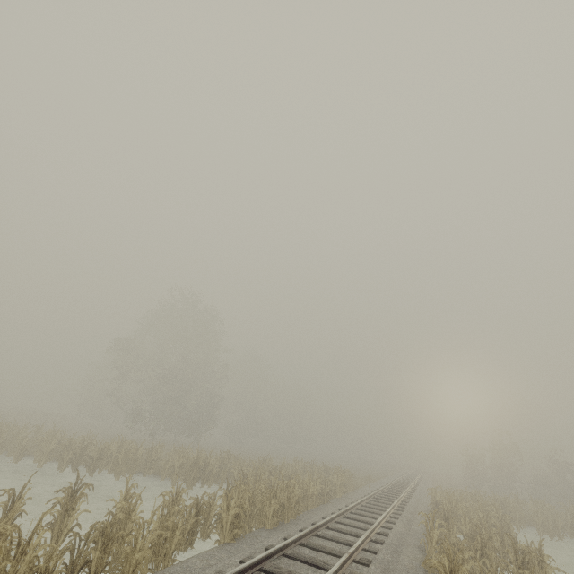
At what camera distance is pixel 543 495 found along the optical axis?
3052 centimetres

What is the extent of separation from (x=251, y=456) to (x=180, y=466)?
70.1 ft

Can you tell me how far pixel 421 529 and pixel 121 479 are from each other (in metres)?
16.1

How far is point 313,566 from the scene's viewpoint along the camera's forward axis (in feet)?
23.3

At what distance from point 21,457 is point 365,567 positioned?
20.0 metres

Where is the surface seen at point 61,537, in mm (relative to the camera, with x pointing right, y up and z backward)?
(-5624, -6251, -7156)

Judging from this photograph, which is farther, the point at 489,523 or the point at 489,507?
the point at 489,507

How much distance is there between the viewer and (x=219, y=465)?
19.2m

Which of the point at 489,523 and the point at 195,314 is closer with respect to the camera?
the point at 489,523

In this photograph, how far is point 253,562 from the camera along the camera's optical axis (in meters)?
6.32

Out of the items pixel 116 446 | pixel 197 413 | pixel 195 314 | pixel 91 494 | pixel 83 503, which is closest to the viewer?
pixel 83 503

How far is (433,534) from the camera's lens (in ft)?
32.8

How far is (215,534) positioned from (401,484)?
76.4 feet

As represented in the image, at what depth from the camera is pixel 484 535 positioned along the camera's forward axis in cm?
1084

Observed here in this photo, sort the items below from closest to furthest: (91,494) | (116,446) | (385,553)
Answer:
(385,553)
(91,494)
(116,446)

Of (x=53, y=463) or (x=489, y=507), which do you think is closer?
(x=489, y=507)
